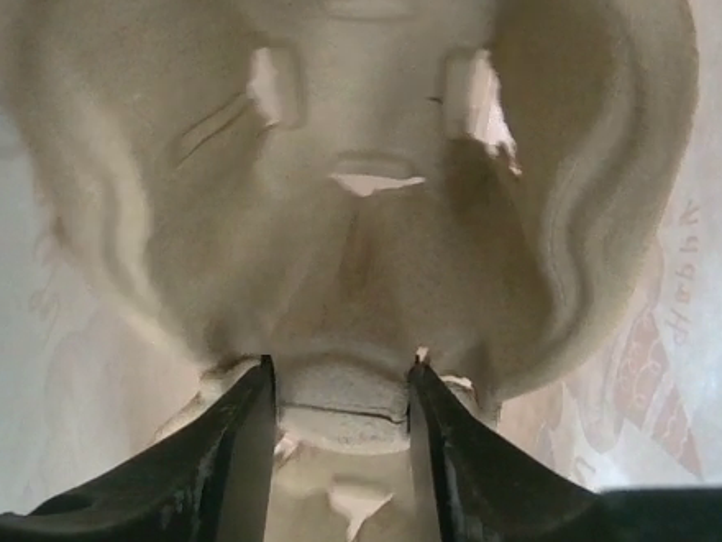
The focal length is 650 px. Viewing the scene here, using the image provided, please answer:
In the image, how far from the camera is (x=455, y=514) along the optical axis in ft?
0.251

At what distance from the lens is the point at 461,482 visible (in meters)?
0.079

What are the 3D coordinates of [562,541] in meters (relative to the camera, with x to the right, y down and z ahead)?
(0.013, 0.018, 0.042)

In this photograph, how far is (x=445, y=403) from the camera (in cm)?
11.3

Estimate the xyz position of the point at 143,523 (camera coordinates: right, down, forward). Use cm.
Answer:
(-2.1, 2.5, 6.2)

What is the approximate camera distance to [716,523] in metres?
0.032

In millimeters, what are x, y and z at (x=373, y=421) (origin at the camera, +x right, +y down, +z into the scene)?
(3, 35, 150)

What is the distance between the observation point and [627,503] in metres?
0.034

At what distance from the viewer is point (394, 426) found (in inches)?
5.92

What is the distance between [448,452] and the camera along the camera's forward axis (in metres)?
0.090

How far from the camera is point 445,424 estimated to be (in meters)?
0.102

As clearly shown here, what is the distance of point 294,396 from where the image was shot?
150 millimetres
